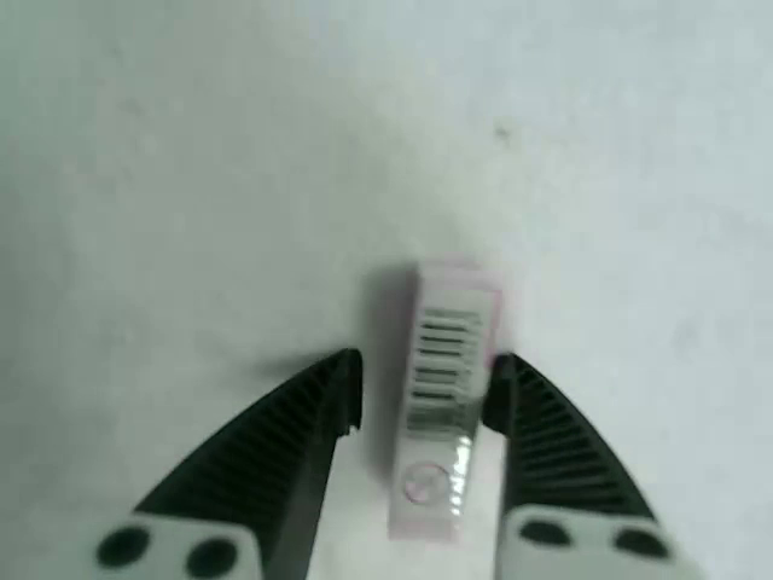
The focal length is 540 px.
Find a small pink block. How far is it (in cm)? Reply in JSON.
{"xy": [440, 398], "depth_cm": 12.6}
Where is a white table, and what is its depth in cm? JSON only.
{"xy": [181, 144], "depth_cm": 11.8}
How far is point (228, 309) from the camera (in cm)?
12.7
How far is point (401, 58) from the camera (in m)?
0.113
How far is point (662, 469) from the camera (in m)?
0.141
